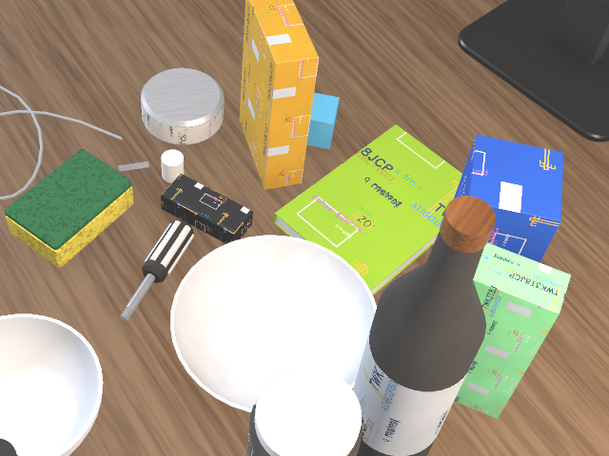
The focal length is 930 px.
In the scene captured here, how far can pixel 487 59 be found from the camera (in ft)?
3.50

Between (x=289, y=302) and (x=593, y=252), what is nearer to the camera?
(x=289, y=302)

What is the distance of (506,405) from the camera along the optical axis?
2.661 feet

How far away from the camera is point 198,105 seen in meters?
0.95

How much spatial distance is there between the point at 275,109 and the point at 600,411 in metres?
0.39

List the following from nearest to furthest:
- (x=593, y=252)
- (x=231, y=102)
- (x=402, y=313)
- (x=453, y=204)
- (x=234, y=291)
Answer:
(x=453, y=204) → (x=402, y=313) → (x=234, y=291) → (x=593, y=252) → (x=231, y=102)

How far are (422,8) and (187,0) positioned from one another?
0.28 meters

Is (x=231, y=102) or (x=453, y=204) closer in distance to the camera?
(x=453, y=204)

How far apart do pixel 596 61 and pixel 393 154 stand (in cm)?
30.2

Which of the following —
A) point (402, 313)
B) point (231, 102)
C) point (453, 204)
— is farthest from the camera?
point (231, 102)

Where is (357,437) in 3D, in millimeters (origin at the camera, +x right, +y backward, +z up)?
(36, -632, -143)

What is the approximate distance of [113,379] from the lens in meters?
0.79

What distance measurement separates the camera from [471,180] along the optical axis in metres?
0.69

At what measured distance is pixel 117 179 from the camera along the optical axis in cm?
87.9

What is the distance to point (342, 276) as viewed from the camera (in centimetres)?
83.9

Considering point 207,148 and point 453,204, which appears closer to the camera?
point 453,204

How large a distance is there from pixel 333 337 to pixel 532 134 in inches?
13.92

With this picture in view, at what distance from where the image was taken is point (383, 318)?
0.62 m

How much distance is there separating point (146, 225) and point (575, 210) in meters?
0.43

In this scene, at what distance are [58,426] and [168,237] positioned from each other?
198 millimetres

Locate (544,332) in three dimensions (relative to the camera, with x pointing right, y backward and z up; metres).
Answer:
(0.178, -0.687, -0.078)

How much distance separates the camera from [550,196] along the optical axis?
0.69 metres

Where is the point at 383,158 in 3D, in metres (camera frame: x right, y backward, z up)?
(0.081, -0.952, 0.072)
